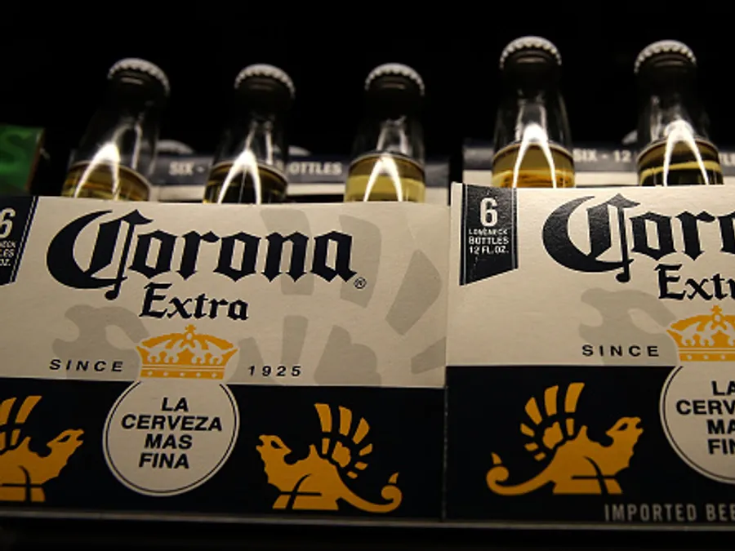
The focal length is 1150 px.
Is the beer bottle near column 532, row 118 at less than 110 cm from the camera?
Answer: yes
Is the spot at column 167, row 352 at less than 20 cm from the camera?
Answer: no
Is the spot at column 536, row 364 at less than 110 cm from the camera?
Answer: yes
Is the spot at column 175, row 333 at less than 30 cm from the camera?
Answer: no
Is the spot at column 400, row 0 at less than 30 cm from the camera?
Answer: no
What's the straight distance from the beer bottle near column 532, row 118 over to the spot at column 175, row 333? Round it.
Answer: roughly 22 cm
